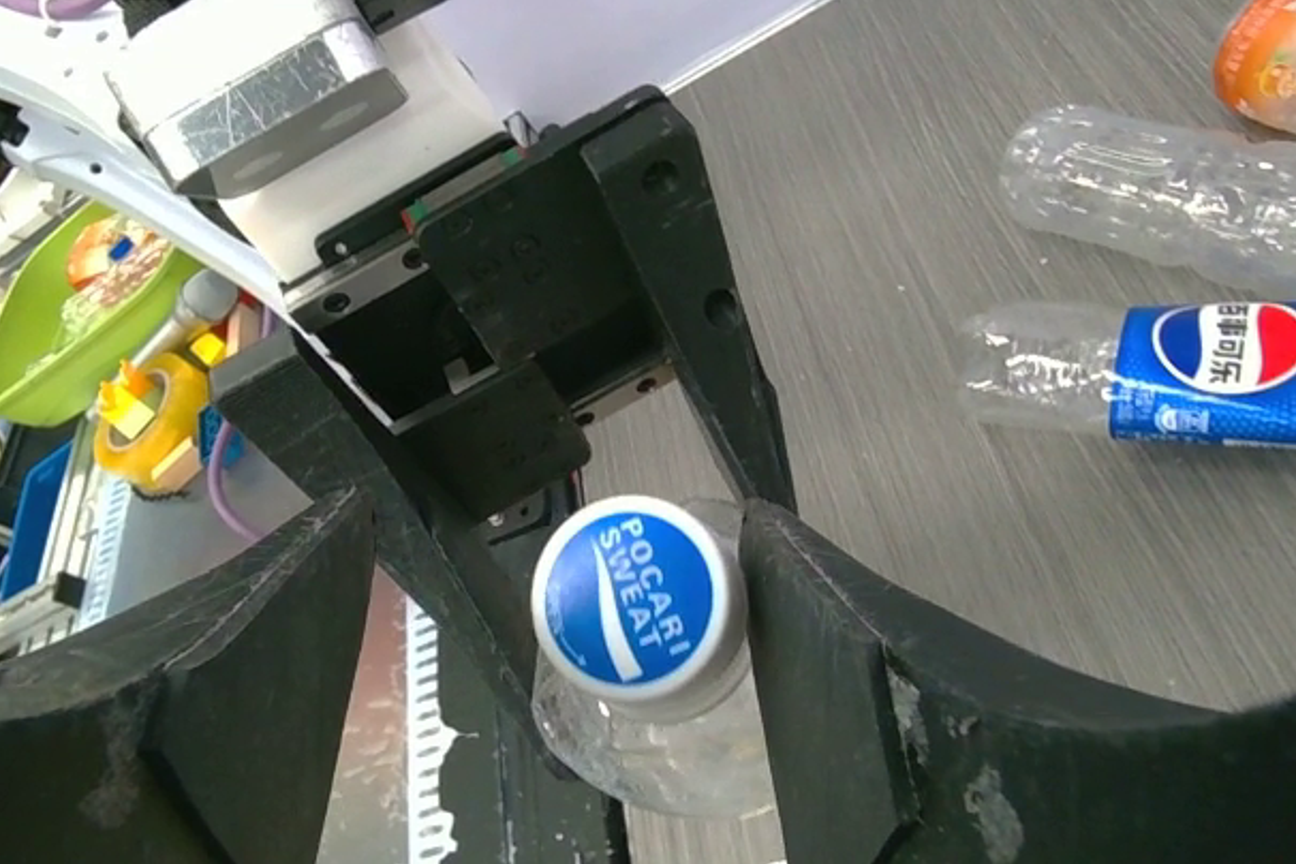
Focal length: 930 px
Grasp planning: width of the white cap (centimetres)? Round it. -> 3
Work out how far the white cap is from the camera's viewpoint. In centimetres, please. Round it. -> 13
